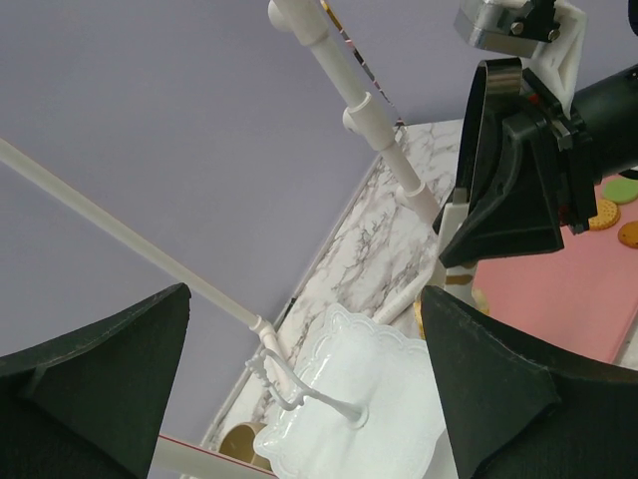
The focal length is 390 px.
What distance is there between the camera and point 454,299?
0.123 meters

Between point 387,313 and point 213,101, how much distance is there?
0.484 metres

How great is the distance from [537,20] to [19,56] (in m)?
0.636

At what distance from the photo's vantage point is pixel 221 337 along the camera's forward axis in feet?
2.526

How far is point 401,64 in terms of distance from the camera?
2.858ft

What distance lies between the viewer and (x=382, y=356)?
320mm

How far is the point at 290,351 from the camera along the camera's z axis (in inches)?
29.86

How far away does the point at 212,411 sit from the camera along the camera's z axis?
77.8 cm

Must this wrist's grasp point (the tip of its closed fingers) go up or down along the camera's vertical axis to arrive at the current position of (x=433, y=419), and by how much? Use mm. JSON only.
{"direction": "down", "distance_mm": 101}

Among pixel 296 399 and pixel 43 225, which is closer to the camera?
pixel 296 399

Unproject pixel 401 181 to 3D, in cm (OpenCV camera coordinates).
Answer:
(10.8, -8.6, 53.3)

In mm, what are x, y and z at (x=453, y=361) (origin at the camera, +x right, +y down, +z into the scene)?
(38, 34, 114)

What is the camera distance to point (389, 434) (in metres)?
0.283

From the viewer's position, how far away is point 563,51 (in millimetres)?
191

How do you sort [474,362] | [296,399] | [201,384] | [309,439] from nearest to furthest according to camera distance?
[474,362] < [296,399] < [309,439] < [201,384]

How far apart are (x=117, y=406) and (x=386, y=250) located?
0.690m

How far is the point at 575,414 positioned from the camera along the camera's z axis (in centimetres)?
6.0

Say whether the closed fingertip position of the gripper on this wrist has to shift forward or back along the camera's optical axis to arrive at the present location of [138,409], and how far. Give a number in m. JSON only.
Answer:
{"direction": "back", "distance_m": 0.042}

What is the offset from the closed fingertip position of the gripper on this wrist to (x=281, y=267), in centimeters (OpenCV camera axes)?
(-8.1, 3.2, 69.1)

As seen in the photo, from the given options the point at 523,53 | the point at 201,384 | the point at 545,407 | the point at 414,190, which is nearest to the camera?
the point at 545,407

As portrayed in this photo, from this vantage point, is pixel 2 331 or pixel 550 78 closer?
pixel 550 78

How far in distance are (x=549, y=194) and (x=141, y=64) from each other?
63.6 cm

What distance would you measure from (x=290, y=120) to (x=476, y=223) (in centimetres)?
62.6

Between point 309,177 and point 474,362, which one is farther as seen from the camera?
point 309,177

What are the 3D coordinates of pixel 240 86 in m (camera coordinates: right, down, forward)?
(-0.153, -0.297, 0.731)

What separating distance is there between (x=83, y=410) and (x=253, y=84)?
752mm

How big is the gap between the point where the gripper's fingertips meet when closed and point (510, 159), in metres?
0.146
